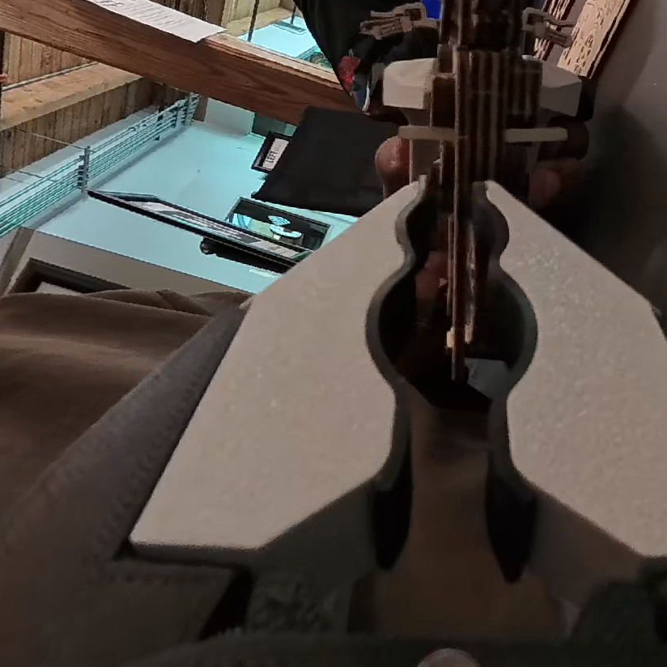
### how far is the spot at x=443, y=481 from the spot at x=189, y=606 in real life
Roughly 22.6 centimetres in a straight line.

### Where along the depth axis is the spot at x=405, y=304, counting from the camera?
10.4 centimetres from the camera.

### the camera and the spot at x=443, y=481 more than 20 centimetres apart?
Yes

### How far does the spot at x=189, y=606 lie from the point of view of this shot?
6.7 centimetres or so.

